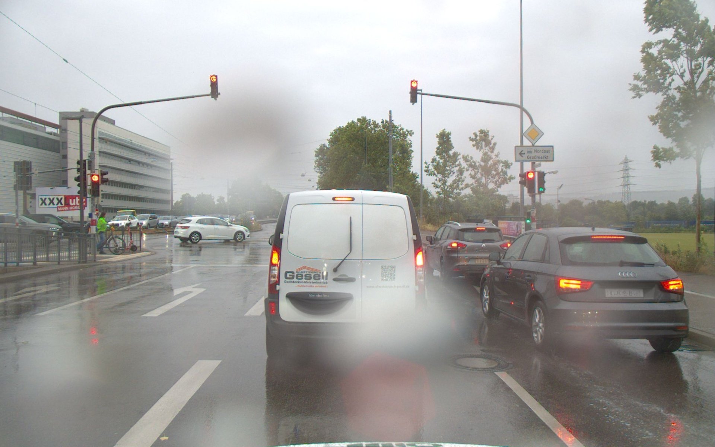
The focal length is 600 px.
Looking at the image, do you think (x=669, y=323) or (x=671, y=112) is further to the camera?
(x=671, y=112)

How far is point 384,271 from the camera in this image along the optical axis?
6176 mm

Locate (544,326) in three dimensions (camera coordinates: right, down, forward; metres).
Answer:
(2.13, 1.19, 7.06)

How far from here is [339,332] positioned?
6.08 metres

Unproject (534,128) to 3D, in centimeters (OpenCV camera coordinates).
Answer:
(674, -342, 2361)

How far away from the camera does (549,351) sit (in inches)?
270

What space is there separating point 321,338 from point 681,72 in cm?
1550

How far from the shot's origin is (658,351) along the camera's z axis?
671 cm

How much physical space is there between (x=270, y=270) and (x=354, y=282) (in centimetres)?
86

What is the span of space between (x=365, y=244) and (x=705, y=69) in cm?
1530

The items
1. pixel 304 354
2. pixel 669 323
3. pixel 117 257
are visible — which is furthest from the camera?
pixel 117 257

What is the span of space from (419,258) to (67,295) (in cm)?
1546

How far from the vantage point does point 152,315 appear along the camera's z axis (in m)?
9.31

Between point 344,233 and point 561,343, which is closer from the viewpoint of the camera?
point 344,233

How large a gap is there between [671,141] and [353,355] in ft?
48.3

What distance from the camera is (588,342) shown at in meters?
6.70

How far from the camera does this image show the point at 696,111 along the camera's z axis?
16.7 metres

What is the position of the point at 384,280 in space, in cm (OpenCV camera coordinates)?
(22, 59, 616)

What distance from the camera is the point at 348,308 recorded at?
609 centimetres

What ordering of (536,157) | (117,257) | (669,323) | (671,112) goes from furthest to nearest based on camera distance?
(536,157) → (117,257) → (671,112) → (669,323)

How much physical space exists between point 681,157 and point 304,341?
15.0 m

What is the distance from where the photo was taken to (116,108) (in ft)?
75.8

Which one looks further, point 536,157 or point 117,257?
point 536,157
